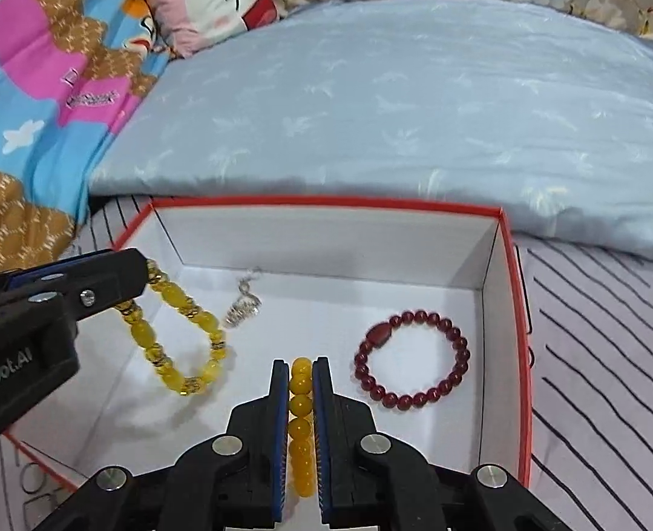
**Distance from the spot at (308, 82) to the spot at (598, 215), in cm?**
They're about 35.5 cm apart.

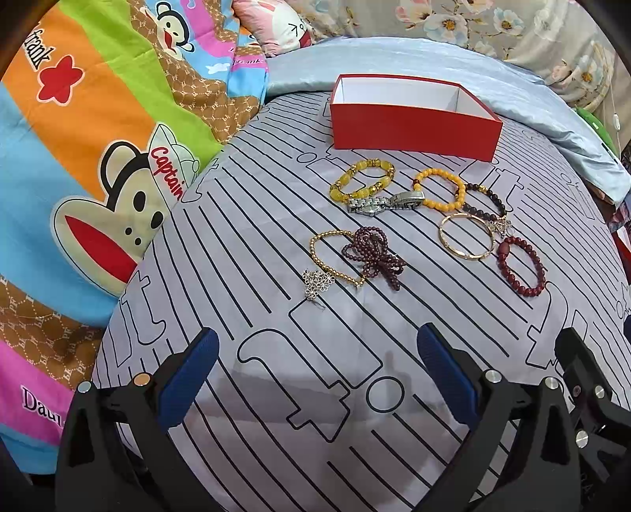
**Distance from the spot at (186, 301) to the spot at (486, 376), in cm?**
They're about 22.5 cm apart.

